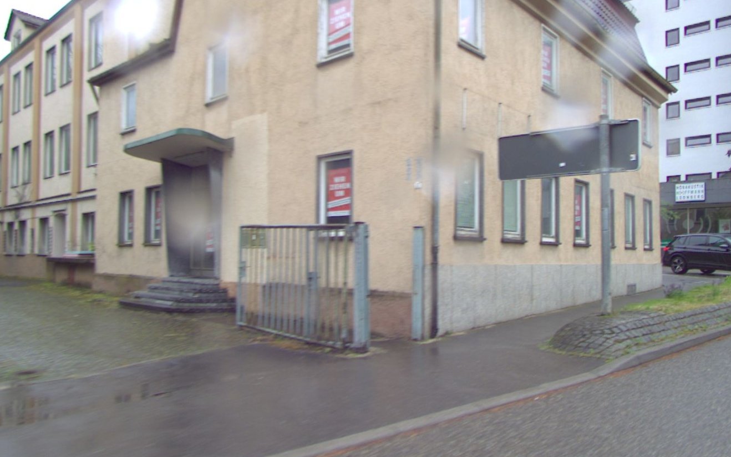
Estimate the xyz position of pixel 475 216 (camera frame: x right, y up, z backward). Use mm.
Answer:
(1948, 203, -9888)

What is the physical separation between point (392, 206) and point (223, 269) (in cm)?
496

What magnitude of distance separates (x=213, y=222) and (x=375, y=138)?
15.3ft

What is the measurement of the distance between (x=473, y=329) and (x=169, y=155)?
8.50 m

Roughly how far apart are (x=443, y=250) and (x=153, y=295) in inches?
277

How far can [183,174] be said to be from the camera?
13947mm

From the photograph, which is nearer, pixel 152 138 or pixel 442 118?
pixel 442 118

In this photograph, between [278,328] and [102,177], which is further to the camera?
[102,177]

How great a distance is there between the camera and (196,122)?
1330 cm

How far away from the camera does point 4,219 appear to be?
90.5 ft

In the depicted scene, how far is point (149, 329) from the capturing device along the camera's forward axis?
9.46 meters

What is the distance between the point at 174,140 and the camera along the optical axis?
1202cm

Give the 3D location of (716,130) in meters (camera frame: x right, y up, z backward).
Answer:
(25.76, 6.90, -41.85)

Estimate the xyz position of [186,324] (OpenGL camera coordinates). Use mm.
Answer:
(-3303, -1707, -10005)

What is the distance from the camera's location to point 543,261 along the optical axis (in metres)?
11.6

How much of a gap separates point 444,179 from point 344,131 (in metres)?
2.11

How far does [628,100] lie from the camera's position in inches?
633

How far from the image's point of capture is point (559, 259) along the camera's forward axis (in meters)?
12.3

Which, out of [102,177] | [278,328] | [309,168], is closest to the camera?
[278,328]

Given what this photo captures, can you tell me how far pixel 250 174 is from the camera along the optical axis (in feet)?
38.5

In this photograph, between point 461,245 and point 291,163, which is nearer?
point 461,245

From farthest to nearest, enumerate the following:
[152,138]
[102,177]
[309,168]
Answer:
[102,177]
[152,138]
[309,168]

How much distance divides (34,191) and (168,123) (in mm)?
14426
